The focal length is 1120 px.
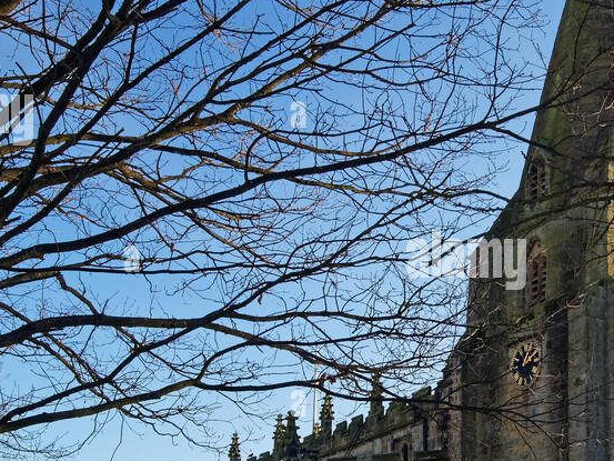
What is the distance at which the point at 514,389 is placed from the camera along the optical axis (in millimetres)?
26147

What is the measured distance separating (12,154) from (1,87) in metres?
1.43

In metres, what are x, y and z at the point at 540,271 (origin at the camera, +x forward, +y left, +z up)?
(27.40, -5.77, -1.00)

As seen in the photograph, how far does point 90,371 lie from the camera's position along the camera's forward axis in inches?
288

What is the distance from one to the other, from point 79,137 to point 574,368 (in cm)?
1964

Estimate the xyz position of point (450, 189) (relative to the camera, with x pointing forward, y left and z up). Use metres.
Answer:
(6.91, -0.88, 0.25)

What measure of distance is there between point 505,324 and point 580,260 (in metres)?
19.9

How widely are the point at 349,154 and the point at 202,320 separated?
4.48 ft

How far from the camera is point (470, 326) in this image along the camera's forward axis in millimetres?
7148

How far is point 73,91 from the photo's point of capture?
19.3ft

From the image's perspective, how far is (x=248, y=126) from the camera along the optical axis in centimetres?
779

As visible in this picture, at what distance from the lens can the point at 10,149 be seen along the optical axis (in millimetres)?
7472

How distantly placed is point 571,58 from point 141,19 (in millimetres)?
2514

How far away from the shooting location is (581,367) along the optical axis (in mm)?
24310

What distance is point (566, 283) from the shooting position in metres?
10.2

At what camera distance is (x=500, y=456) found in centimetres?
2657

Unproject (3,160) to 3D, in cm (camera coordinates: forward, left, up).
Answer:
(664, 168, 38)
